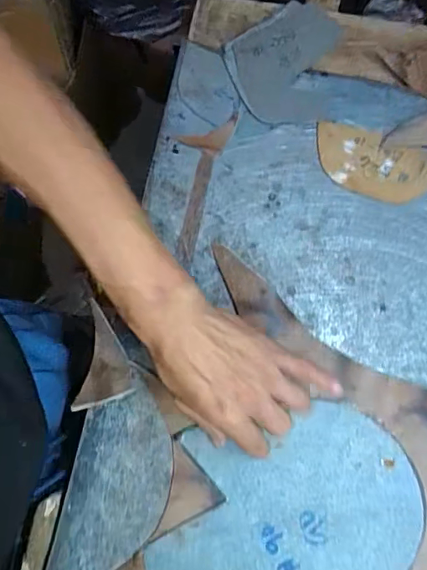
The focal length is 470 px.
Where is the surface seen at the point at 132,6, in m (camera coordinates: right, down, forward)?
(-0.194, -0.672, 1.125)

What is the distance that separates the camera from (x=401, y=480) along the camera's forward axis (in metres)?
0.401

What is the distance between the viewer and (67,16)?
3.911 feet

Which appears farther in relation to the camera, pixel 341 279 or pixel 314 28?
pixel 314 28

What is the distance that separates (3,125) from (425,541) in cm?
44.4

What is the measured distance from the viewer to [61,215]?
0.309 meters

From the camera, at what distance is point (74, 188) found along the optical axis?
11.98 inches

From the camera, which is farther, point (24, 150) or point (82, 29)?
point (82, 29)

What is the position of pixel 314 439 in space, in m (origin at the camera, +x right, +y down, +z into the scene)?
(0.087, 0.132, 0.410)

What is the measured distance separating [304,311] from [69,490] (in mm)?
257

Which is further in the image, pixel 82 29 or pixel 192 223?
pixel 82 29

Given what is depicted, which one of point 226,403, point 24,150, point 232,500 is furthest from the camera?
point 232,500

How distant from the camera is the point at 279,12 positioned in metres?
0.514

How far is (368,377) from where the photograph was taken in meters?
0.423

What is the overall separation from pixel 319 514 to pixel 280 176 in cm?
31.2

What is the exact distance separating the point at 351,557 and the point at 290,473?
7.8 cm

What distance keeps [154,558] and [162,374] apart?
0.162 m

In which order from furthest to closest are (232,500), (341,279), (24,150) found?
(341,279) → (232,500) → (24,150)

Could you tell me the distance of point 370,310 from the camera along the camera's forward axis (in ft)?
1.453

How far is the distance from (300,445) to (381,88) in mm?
372

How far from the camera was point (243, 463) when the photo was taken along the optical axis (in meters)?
0.409

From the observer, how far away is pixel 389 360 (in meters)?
0.431

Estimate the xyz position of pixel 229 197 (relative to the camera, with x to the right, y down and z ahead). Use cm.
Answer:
(1.6, -8.7, 47.1)
